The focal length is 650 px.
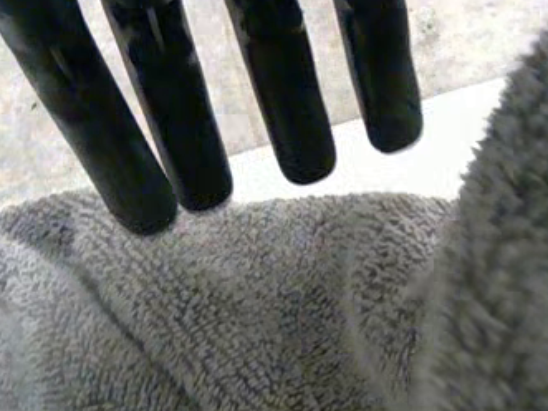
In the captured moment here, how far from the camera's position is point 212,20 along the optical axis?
68.3cm

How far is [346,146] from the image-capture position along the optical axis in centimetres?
63.4

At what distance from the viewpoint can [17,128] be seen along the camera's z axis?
660 mm

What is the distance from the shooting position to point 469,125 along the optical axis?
60.0 centimetres

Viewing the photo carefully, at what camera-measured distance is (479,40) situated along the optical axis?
2.492 ft
